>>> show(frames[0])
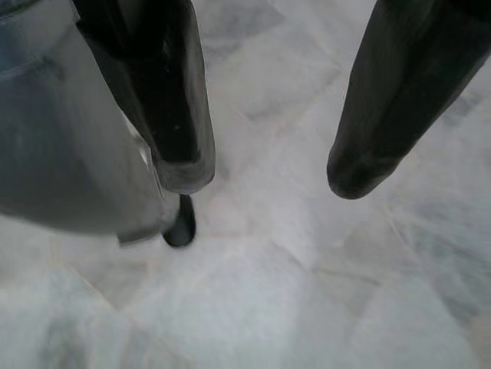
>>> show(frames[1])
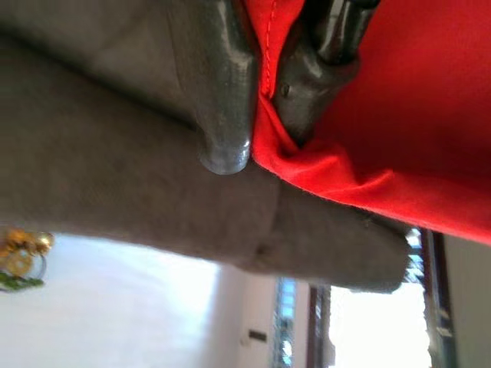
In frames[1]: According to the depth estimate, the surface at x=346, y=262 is 80.7 cm from the camera.
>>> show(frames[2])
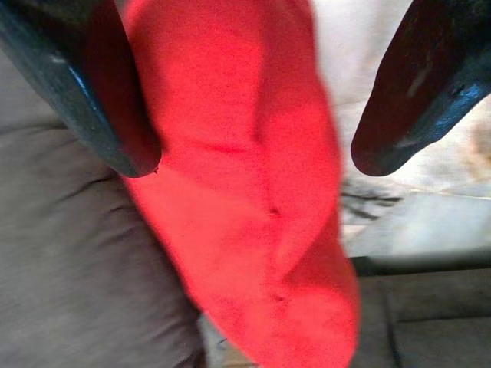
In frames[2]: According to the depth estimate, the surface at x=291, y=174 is 9.5 cm from the camera.
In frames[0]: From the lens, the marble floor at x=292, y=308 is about 58.8 cm away.
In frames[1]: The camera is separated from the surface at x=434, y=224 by 6.8 cm.
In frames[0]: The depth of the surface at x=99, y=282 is 56.4 cm.
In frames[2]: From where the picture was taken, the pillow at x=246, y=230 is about 10.7 cm away.
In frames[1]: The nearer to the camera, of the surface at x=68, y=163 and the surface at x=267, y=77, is the surface at x=267, y=77.
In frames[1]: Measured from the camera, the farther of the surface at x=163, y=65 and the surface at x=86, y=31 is the surface at x=163, y=65.
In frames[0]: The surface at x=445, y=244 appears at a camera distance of 63.9 cm.
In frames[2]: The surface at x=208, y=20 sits 7.5 cm from the camera.
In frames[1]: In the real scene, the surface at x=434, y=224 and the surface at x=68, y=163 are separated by 39.4 cm, point to point.
